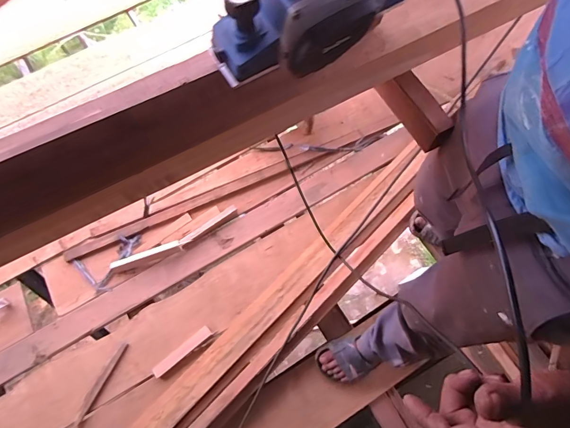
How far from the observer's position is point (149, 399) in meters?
1.031

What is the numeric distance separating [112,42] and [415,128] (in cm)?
130.8

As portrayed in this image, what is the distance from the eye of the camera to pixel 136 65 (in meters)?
1.457

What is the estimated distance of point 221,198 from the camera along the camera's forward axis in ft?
4.116

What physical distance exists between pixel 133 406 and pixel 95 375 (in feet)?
0.494

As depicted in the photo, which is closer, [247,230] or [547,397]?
[547,397]

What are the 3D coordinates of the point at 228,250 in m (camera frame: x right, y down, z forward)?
(-0.181, 0.115, 1.201)

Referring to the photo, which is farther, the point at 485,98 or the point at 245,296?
the point at 245,296

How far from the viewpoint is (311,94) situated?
564 mm

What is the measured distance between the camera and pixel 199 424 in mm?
974

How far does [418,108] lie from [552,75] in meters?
0.366

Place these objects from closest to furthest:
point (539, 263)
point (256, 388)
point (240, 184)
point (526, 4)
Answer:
1. point (539, 263)
2. point (526, 4)
3. point (256, 388)
4. point (240, 184)

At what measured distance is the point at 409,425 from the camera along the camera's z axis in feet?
3.320

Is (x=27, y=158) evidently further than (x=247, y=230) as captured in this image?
No

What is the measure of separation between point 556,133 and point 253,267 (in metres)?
0.963

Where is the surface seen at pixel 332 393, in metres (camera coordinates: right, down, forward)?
(0.131, 0.489, 1.028)

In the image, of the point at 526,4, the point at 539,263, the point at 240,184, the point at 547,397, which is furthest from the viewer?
the point at 240,184

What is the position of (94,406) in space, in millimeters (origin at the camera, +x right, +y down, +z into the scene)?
(-532, 538, 1053)

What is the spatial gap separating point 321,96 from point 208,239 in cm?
74.1

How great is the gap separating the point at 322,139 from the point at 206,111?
828 mm

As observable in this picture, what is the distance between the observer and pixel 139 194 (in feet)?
1.822

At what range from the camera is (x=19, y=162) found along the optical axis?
0.460 meters

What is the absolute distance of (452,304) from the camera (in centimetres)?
56.5
